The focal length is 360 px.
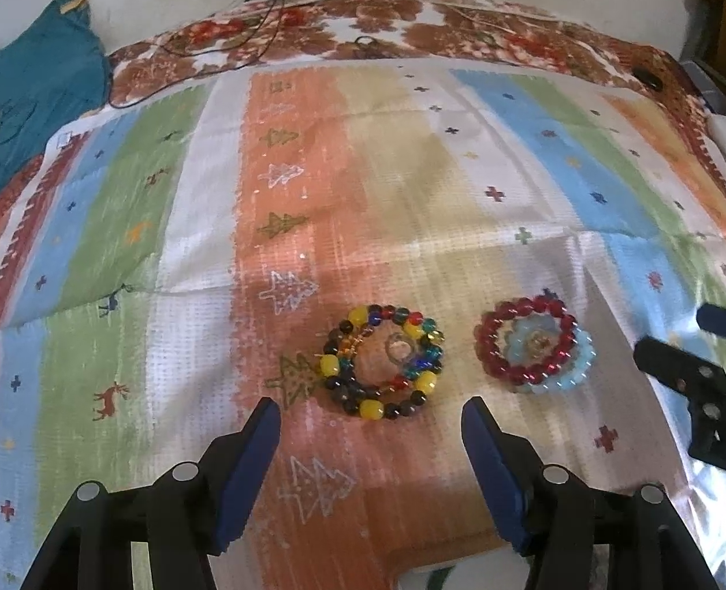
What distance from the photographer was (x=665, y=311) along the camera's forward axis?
0.792 feet

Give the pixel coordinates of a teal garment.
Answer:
[29,98]

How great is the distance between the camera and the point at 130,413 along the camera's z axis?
0.190 m

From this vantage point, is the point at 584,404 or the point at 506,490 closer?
the point at 506,490

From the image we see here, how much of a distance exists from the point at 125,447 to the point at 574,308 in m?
0.338

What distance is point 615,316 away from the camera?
23.6 centimetres

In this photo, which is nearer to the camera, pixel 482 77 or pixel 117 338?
pixel 117 338

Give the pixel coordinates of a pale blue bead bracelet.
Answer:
(566, 381)

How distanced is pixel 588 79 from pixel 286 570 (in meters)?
0.925

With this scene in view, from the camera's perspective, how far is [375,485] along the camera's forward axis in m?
0.178

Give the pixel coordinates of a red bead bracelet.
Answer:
[526,340]

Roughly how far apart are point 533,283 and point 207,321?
0.244 meters

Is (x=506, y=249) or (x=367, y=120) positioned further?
(x=367, y=120)

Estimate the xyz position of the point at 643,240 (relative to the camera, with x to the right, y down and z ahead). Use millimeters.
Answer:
(295, -63, 287)

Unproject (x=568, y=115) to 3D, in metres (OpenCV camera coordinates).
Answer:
(0.319, -0.288, 0.439)

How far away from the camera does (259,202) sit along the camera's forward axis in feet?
0.981

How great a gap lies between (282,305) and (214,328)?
0.167 feet

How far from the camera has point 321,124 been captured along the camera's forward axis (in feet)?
1.212

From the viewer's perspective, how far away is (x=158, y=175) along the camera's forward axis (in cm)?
32.6

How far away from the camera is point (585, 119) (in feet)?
1.453
